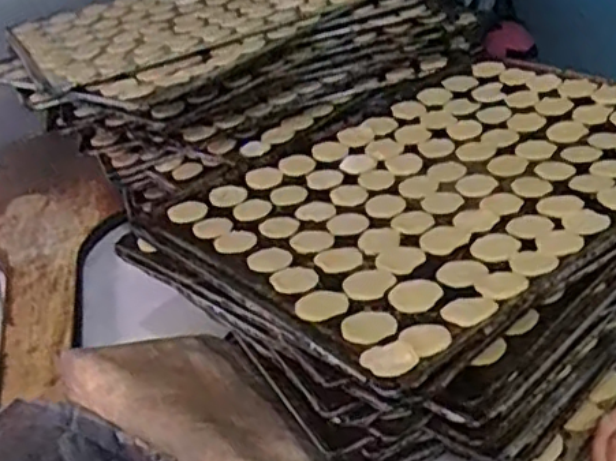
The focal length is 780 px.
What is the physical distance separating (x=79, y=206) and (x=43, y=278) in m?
0.17

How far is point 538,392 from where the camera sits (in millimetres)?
500

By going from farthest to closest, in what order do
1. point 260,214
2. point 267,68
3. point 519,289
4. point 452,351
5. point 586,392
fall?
point 267,68 → point 260,214 → point 586,392 → point 519,289 → point 452,351

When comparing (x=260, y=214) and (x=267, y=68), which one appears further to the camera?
(x=267, y=68)

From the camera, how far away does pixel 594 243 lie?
1.691 feet

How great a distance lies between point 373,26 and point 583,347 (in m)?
0.50

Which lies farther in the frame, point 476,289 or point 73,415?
point 73,415

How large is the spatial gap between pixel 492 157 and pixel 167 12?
504 mm

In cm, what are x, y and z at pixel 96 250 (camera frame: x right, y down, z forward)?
(-23.5, 2.2, 89.4)

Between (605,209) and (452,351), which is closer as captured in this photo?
(452,351)

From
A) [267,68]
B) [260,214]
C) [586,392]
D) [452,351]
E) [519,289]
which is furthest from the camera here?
[267,68]

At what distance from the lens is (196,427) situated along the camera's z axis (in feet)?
1.75

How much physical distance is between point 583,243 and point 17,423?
0.43 meters

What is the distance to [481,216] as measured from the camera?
1.892 feet

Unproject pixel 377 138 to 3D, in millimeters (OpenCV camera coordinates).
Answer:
(66, -88, 740)

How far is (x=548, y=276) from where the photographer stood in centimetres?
49.0

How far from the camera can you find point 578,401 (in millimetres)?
533

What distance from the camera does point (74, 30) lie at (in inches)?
38.45

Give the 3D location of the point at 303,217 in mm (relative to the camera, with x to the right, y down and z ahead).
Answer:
(-3, -10, 629)

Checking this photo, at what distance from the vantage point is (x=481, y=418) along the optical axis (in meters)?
0.45

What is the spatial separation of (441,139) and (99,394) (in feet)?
1.21

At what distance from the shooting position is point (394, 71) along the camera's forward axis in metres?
0.93

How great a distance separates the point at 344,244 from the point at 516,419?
17.9 cm
